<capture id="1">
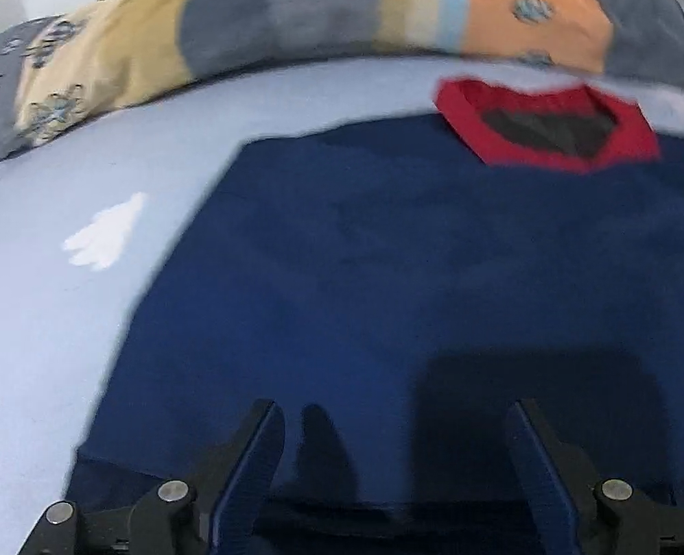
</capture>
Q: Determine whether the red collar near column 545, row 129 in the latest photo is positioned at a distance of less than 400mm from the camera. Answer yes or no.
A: Yes
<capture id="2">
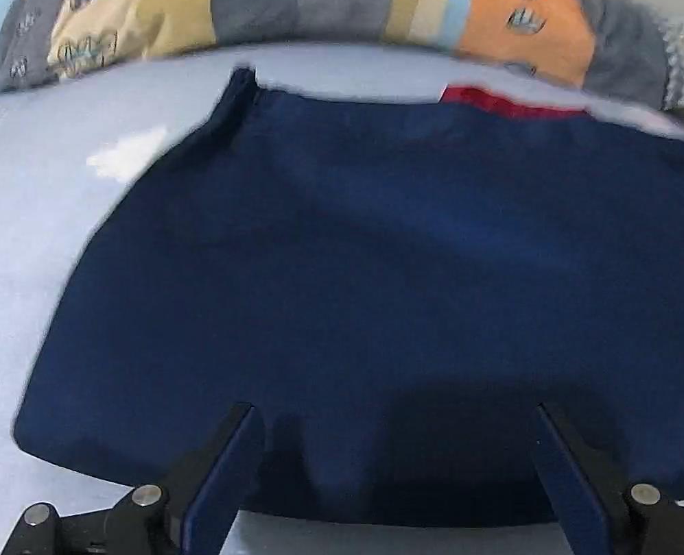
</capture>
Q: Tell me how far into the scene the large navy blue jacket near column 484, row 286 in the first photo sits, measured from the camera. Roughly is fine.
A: Roughly 177mm
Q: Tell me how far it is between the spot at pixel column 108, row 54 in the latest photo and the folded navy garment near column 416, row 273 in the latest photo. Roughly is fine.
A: Roughly 559mm
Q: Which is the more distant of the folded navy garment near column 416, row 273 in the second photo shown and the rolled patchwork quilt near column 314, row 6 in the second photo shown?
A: The rolled patchwork quilt
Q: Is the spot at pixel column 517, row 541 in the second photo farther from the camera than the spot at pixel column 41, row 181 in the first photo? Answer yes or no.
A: No
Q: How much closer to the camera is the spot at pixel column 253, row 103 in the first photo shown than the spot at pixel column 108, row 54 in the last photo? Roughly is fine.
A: 83mm
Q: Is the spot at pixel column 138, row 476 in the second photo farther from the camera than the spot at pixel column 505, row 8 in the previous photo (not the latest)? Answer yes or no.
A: No
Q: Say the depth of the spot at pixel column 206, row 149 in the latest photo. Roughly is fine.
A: Roughly 257mm
